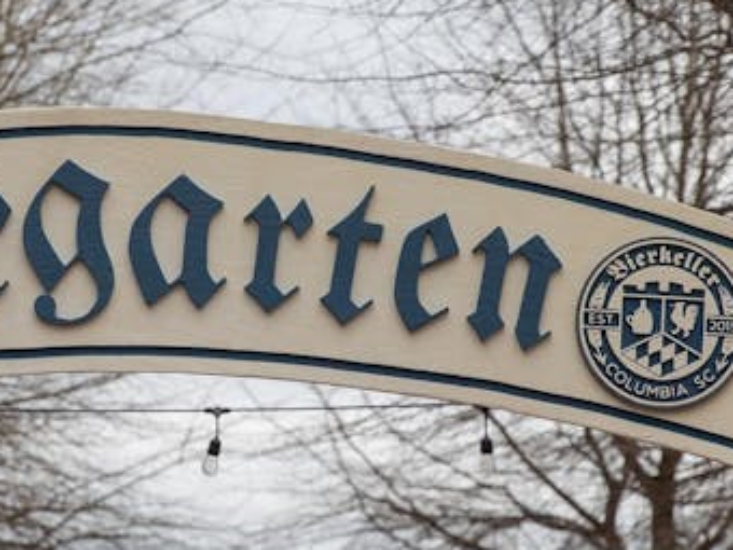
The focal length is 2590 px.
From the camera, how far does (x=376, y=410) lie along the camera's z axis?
14.7 m

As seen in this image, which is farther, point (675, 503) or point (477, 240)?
point (675, 503)

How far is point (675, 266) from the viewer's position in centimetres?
868

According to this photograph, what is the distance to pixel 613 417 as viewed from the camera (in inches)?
339

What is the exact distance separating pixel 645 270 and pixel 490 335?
0.56m

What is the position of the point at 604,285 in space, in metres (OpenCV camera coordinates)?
(0.78, 0.04, 8.65)

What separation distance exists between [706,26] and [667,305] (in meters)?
2.46

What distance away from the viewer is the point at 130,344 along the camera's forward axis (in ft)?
27.7

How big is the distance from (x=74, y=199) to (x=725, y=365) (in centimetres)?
220

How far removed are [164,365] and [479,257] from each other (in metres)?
1.10

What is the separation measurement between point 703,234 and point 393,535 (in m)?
13.2

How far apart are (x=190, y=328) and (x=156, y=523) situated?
12.3 metres

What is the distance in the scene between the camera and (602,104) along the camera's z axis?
12.4m

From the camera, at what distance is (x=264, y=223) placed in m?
8.51

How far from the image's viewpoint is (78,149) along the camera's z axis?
851 cm

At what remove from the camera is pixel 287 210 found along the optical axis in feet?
28.0

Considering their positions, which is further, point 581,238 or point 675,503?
point 675,503

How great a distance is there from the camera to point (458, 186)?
864 cm

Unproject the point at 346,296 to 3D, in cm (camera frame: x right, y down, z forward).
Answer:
(-7, 7, 852)

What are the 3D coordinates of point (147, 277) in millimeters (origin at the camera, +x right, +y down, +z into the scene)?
(-715, 6, 8461)
